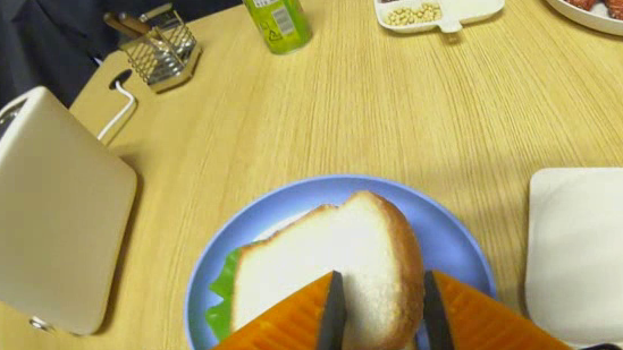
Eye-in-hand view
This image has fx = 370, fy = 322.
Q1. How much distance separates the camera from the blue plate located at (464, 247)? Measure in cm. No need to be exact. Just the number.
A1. 20

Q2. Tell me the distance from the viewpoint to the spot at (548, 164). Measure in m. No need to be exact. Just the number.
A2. 0.23

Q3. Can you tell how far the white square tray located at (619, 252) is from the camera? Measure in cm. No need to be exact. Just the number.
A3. 17

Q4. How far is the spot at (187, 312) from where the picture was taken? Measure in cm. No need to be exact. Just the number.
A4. 23

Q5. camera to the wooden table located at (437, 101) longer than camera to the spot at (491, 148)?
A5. yes

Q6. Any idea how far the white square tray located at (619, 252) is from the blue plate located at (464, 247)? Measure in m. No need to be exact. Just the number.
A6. 0.10

